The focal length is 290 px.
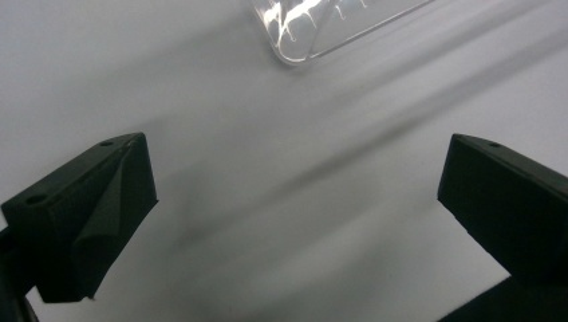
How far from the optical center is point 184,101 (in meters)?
0.11

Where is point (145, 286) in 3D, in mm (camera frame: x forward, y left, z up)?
(104, 50, -45)

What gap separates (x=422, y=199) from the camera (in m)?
0.12

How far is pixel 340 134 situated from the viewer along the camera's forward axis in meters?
0.11

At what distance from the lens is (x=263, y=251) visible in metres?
0.11

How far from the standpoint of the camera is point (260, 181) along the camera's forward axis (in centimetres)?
11.0

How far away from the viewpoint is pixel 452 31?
0.12 m

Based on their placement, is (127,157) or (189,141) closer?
(127,157)

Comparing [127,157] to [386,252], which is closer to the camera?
[127,157]

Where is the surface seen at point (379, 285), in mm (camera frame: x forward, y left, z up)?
(113, -37, -48)

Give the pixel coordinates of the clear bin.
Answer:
[322, 27]

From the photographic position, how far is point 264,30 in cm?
11.1

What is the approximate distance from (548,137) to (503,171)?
0.259 ft

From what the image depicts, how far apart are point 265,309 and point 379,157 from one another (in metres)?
0.07

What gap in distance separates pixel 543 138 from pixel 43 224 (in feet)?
0.56

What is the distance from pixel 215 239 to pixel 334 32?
0.300 ft

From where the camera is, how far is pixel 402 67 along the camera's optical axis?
0.12 metres

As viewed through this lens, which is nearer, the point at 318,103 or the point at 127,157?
the point at 127,157
